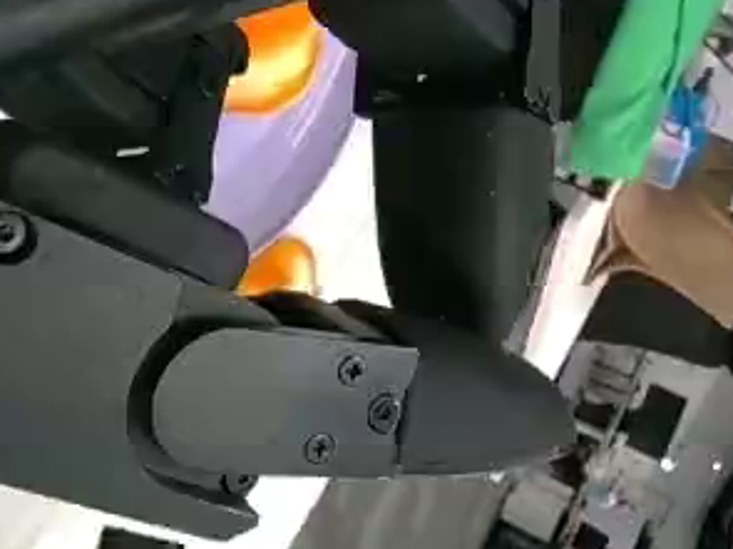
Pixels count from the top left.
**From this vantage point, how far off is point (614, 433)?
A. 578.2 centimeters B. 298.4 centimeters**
A

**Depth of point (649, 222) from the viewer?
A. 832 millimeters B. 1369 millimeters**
B

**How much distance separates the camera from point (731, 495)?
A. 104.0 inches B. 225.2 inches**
B

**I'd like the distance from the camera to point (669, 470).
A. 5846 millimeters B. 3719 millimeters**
A

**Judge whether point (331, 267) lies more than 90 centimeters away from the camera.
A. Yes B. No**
B

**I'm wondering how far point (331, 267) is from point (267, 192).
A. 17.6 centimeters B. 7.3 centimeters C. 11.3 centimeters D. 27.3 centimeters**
A

